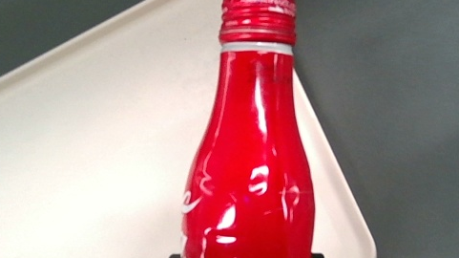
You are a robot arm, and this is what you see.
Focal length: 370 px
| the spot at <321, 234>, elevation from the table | 0.0 inches |
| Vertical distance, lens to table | 11.1 inches |
